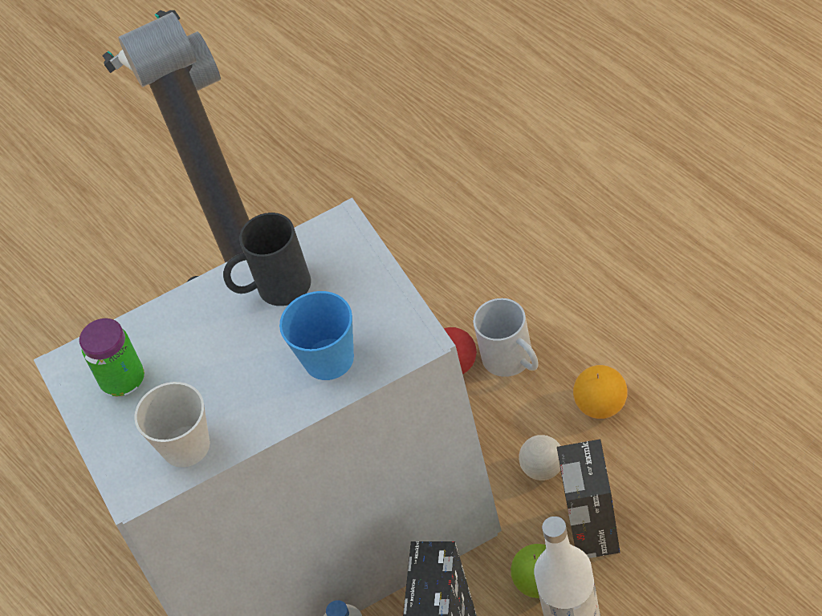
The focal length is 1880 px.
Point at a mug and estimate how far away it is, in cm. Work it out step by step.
Pixel: (504, 338)
Opposite edges: (493, 299), (513, 375)
Apparent size = √((513 − 493)² + (375 − 299)²) = 79 px
Real size ≈ 12.1 cm
Depth = focal length × real size / apparent size = 1880 × 12.1 / 79 = 287.9 cm
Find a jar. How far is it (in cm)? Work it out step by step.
Pixel: (111, 357)
Opposite edges: (93, 321), (128, 392)
Apparent size = √((128 − 93)² + (392 − 321)²) = 79 px
Real size ≈ 10.5 cm
Depth = focal length × real size / apparent size = 1880 × 10.5 / 79 = 249.9 cm
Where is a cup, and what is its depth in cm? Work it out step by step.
Pixel: (319, 334)
Opposite edges: (314, 291), (318, 378)
Apparent size = √((318 − 314)² + (378 − 291)²) = 87 px
Real size ≈ 11.0 cm
Depth = focal length × real size / apparent size = 1880 × 11.0 / 87 = 237.7 cm
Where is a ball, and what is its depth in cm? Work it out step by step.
Pixel: (539, 457)
Opposite edges: (539, 435), (539, 480)
Apparent size = 480 − 435 = 45 px
Real size ≈ 6.5 cm
Depth = focal length × real size / apparent size = 1880 × 6.5 / 45 = 271.6 cm
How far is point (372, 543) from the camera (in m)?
2.591
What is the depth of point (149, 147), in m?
3.318
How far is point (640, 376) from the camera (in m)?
2.861
